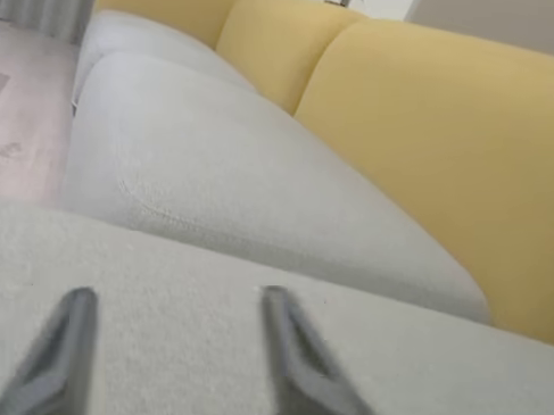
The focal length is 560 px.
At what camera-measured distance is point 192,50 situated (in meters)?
2.040

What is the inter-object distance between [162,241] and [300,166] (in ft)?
1.684

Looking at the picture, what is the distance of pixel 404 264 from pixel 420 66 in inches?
25.17

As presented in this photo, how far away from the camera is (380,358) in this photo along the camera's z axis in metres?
0.378

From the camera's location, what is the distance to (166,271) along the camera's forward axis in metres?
0.378

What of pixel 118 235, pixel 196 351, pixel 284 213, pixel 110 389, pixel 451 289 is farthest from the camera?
pixel 451 289

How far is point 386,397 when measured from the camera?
1.092 ft

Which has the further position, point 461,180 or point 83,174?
point 461,180

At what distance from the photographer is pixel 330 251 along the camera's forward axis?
687 millimetres

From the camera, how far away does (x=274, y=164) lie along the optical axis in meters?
0.859

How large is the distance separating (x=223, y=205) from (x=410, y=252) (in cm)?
27.5

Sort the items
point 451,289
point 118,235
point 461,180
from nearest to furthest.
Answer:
point 118,235 < point 451,289 < point 461,180

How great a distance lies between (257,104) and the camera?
4.550 feet

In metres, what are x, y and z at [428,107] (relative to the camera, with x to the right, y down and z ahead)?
(0.287, -0.192, 1.176)

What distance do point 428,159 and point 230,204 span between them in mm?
568

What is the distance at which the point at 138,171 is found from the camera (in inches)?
26.40

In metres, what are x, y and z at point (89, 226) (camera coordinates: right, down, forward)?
(-0.141, 0.014, 0.402)

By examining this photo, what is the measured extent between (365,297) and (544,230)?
0.442m

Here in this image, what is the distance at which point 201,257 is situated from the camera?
1.405 ft

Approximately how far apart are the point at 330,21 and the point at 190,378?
162.8 centimetres

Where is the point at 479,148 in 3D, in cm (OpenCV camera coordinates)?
(33.1, -9.5, 101.0)

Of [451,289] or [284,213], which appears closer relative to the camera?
[284,213]
